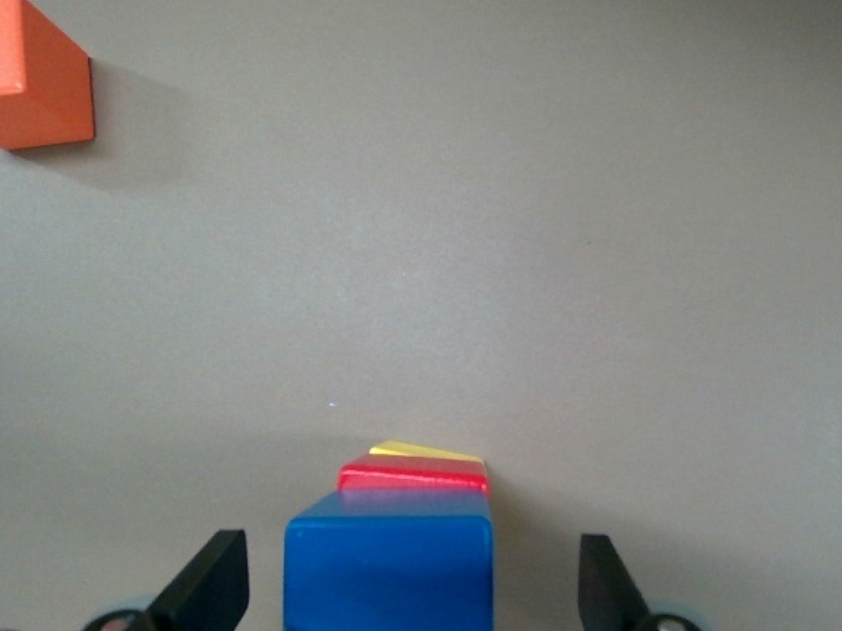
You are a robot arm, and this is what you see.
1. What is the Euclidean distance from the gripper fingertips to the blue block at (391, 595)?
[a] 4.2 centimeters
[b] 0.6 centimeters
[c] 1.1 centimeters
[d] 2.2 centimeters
d
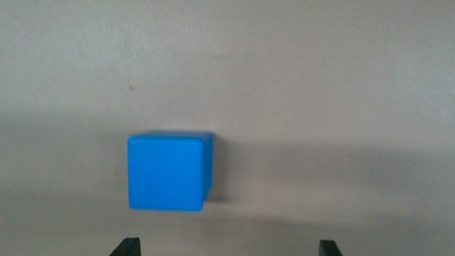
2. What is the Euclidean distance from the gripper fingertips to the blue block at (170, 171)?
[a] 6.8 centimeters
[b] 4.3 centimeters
a
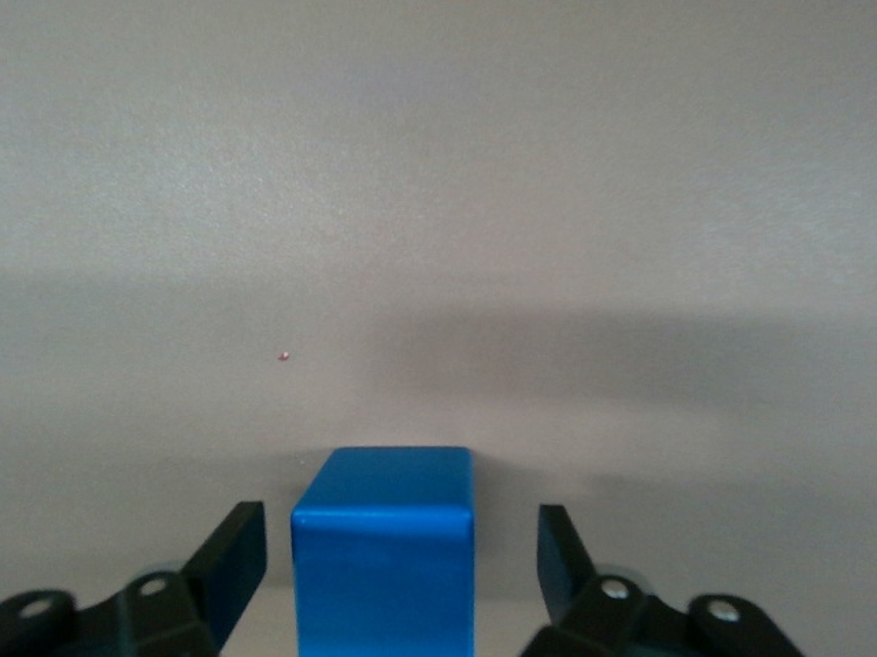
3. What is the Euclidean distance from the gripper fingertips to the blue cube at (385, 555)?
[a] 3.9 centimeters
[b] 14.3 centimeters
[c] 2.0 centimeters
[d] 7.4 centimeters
c
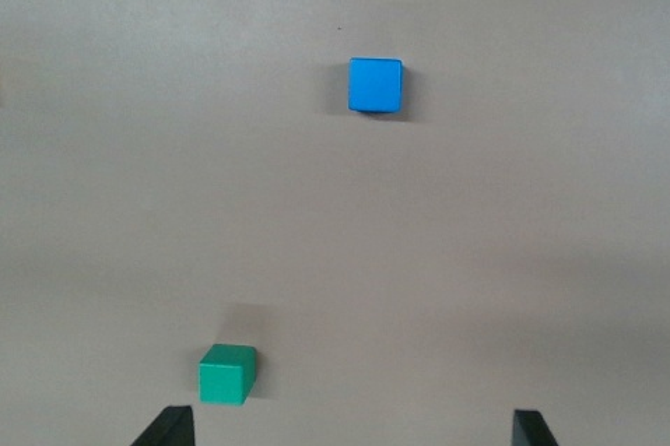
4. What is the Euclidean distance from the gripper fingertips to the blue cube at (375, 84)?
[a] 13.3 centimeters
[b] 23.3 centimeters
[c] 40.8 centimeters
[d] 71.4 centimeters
c
